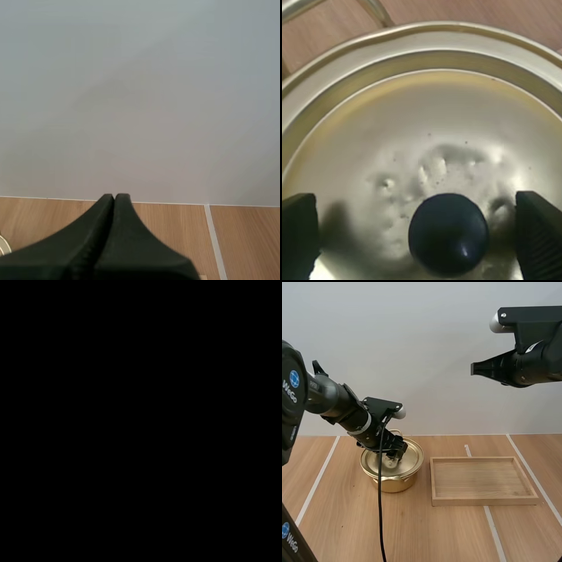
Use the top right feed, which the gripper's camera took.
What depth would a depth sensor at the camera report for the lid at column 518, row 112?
14.6 cm
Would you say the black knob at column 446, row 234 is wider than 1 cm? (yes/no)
yes
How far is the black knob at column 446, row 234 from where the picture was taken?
10.1 cm
